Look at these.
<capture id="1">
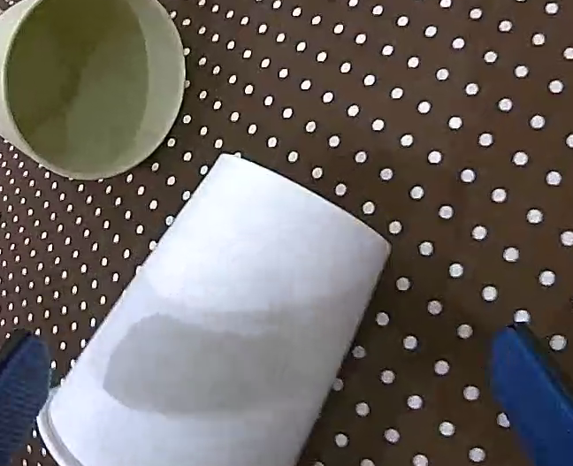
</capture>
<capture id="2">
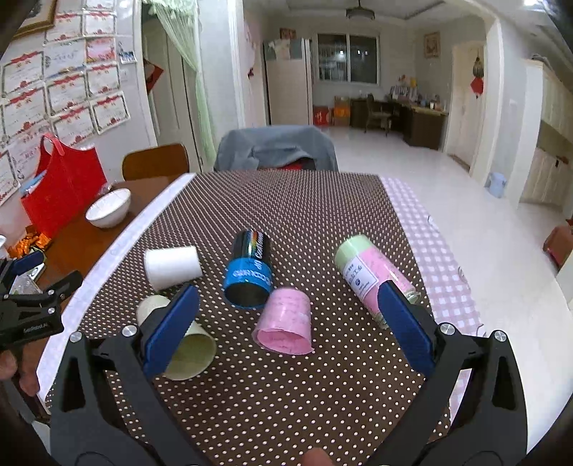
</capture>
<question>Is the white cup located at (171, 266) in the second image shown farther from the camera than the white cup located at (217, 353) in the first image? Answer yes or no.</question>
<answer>Yes</answer>
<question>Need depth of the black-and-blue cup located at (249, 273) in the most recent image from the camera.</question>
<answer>27.8 cm</answer>
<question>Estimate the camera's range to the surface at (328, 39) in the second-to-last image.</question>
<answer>18.6 cm</answer>
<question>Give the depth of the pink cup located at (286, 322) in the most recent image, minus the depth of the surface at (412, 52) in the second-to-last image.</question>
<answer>5.9 cm</answer>
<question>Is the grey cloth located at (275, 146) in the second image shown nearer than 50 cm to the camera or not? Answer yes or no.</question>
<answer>No</answer>
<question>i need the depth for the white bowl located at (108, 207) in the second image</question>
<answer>54.1 cm</answer>
